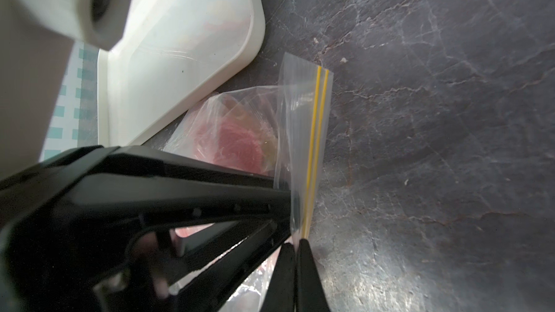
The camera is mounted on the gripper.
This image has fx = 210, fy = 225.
Question: What is the distance between the camera and the white plastic tray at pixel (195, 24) in m? Use a full sentence.
Answer: The white plastic tray is at a depth of 0.260 meters.

Question: Could you work out how far sideways the hand must move to line up with the white plastic tray in m? Use a full sentence.
Answer: The TCP must translate sideways to align with the white plastic tray, by 0.123 meters to the left.

Question: Relative to the claw's center line in the wrist camera, how far up or down is the white plastic tray in m? Use a full sentence.
Answer: The up/down move of the end effector in its own frame that lines it up with the white plastic tray is 0.092 meters up.

